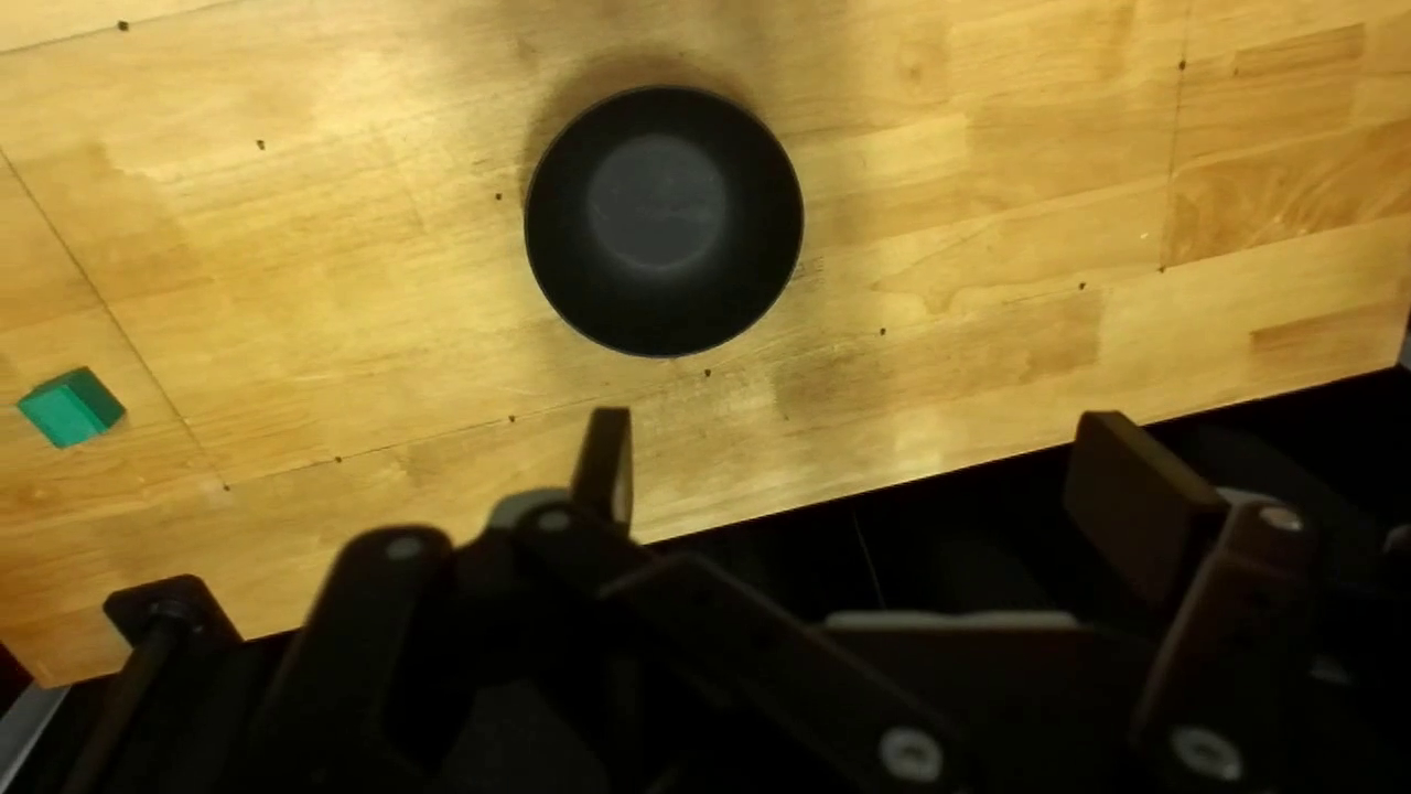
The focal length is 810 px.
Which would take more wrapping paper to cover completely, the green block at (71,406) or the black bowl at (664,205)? the black bowl
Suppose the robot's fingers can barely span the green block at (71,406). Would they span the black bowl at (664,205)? no
